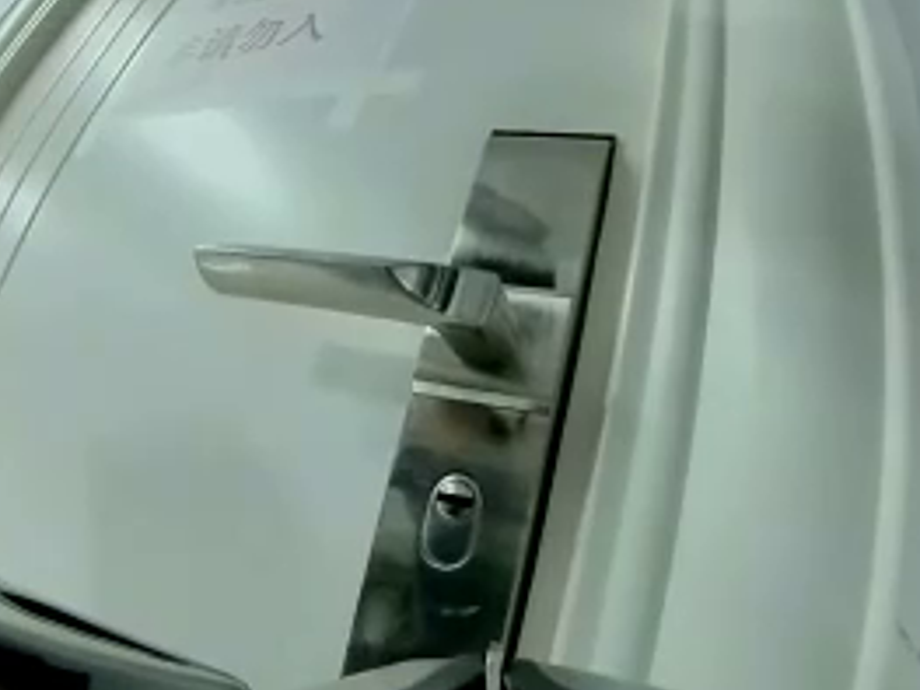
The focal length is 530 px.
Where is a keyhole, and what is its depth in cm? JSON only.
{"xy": [449, 527], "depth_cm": 20.9}
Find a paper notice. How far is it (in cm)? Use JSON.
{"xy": [264, 8], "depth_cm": 38.3}
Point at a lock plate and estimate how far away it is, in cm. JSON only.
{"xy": [473, 411], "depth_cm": 22.0}
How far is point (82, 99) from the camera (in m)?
0.420
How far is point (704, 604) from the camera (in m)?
0.158
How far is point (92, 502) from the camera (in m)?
0.261
